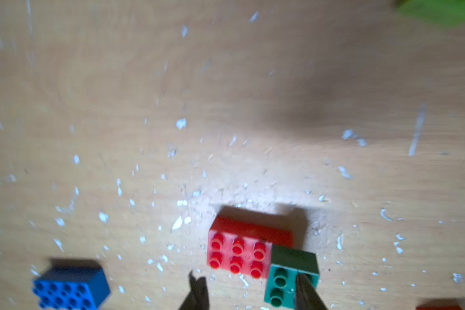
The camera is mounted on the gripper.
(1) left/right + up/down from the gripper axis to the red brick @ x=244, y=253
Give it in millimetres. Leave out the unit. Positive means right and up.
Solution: -2, -37
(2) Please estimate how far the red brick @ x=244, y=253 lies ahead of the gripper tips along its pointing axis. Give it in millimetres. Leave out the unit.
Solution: 52
